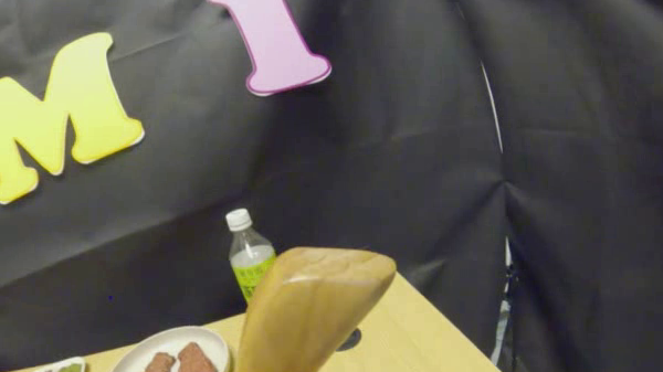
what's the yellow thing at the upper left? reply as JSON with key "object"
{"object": "letter M"}
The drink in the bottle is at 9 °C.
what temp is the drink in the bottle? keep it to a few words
9 °C
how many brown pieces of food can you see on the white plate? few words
Two pieces
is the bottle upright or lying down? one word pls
Upright
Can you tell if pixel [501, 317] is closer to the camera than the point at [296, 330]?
Nope.
